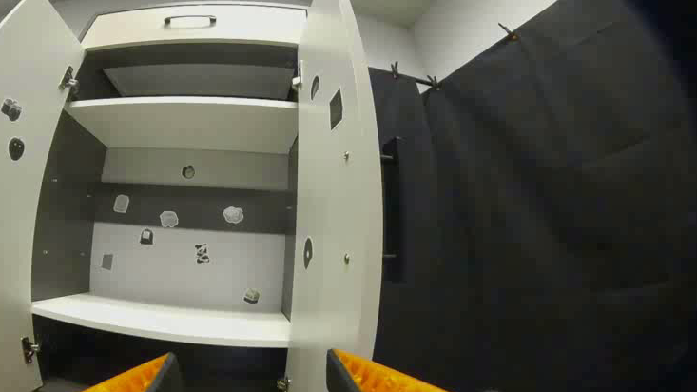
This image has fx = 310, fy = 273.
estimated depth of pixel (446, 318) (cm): 92
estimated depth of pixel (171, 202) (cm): 66
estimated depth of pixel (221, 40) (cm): 49
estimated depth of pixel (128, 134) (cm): 56
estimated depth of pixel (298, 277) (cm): 42
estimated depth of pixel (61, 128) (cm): 37
